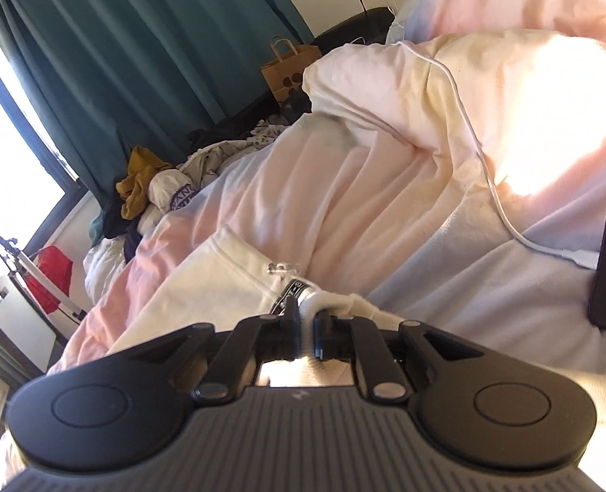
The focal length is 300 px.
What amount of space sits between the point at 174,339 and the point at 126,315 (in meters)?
0.37

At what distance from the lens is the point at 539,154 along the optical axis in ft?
0.52

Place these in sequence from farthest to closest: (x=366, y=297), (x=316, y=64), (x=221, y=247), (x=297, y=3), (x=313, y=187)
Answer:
(x=297, y=3) → (x=316, y=64) → (x=313, y=187) → (x=221, y=247) → (x=366, y=297)

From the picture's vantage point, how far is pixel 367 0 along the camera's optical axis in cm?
97.0

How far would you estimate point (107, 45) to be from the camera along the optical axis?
967mm

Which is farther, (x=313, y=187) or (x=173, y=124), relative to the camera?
(x=173, y=124)

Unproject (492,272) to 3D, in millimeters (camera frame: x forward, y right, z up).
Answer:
(168, 123, -18)

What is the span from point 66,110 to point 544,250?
61.92 inches

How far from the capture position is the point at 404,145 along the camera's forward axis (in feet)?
1.03

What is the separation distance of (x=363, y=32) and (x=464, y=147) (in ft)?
3.57

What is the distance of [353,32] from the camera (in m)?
1.04

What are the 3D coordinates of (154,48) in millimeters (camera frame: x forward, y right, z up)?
(1100, -720, 947)

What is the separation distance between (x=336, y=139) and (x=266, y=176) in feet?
0.38

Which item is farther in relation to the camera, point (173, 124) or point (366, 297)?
point (173, 124)

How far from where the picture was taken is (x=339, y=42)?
1106mm

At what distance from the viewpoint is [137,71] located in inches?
43.16

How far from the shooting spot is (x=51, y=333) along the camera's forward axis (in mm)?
864

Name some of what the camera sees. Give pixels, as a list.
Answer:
- white charging cable (480, 151)
